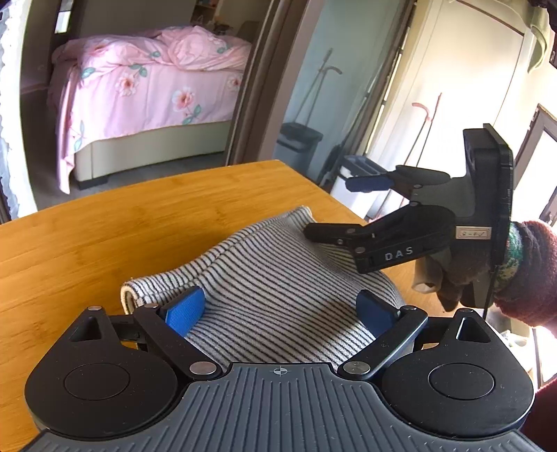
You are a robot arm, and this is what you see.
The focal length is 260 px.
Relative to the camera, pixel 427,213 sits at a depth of 18 centimeters.
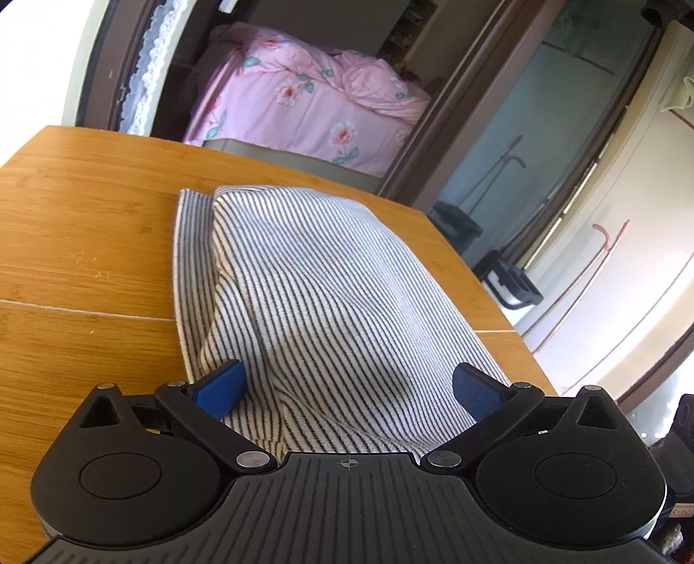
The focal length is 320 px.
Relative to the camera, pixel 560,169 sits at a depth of 120 centimeters.
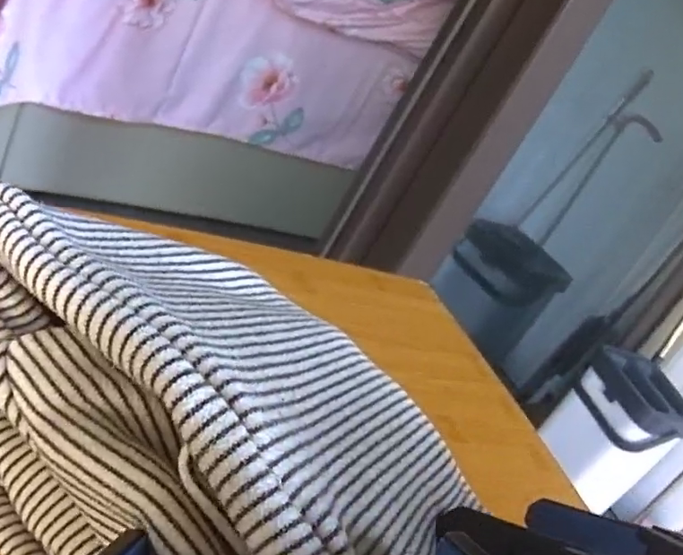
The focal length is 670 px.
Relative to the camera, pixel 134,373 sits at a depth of 15 centimeters.
